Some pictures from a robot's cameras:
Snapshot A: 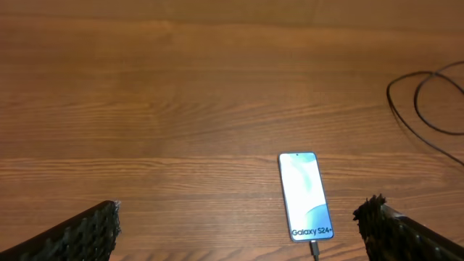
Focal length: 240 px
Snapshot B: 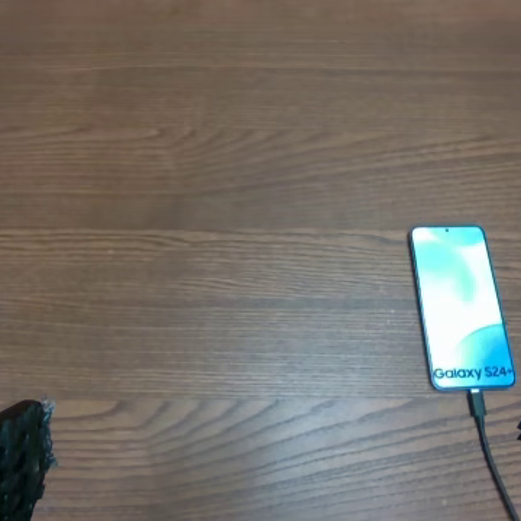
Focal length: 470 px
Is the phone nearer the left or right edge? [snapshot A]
Right
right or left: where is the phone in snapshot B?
Right
